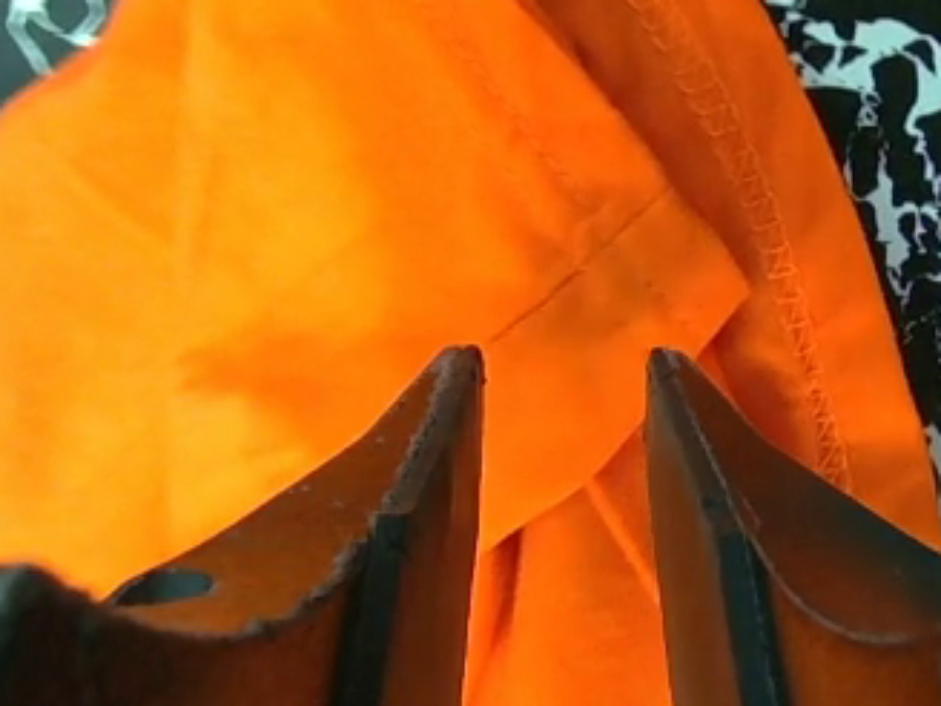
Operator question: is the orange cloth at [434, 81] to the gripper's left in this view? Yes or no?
Yes.
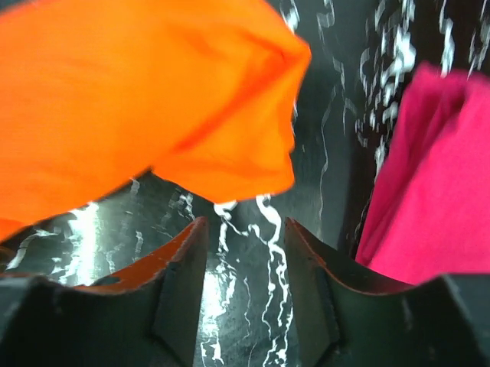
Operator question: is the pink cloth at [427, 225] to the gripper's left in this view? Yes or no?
No.
